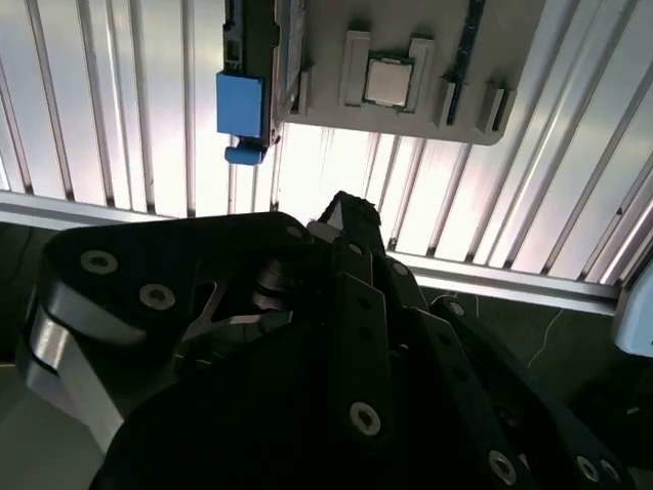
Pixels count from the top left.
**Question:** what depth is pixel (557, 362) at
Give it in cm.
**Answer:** 155.5 centimeters.

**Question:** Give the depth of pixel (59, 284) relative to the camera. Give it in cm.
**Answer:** 6.6 centimeters.

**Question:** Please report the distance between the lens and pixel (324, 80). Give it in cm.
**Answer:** 31.9 centimeters.

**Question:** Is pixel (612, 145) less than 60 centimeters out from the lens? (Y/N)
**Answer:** Y.

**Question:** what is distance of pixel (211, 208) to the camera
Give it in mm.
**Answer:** 395 millimeters.

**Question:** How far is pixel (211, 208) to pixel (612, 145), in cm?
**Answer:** 36.2 centimeters.

